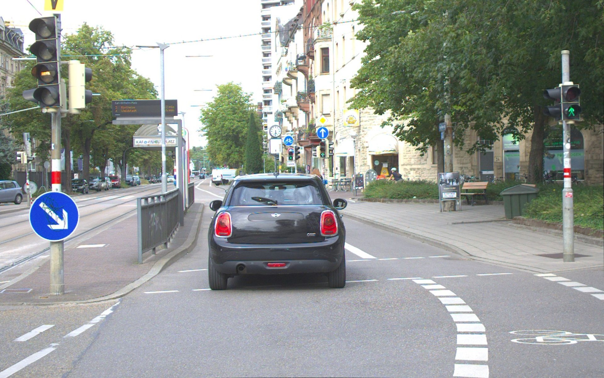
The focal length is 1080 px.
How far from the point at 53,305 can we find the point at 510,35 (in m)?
15.1

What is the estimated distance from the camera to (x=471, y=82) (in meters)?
25.4

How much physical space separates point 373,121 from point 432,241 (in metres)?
42.4

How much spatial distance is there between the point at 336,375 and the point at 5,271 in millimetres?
10788

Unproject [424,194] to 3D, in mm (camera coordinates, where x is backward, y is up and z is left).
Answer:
(-43791, -390, -5063)

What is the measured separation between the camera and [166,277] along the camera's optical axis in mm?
15464

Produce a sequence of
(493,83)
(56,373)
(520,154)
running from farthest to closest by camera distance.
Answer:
(520,154) → (493,83) → (56,373)

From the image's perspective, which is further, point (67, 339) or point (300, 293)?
point (300, 293)

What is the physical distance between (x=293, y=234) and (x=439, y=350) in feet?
12.6

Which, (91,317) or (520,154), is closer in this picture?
(91,317)

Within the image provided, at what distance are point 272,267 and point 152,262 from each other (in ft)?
15.5

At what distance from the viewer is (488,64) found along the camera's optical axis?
25077 millimetres

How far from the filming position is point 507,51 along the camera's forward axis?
1116 inches

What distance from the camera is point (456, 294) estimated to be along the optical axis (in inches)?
499

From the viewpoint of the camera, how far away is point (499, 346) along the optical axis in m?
9.11

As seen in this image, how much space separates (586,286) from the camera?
1329 centimetres

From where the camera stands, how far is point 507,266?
16844 mm

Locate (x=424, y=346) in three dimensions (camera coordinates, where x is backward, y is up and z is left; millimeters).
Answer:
(-8990, -1339, -1036)

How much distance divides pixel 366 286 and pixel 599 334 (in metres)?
4.56

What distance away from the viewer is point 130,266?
16.4m

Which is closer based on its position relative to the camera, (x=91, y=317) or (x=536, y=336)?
(x=536, y=336)

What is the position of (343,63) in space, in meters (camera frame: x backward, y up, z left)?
(-79.80, 8.93, -3.24)

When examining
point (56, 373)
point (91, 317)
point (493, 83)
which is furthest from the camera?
point (493, 83)
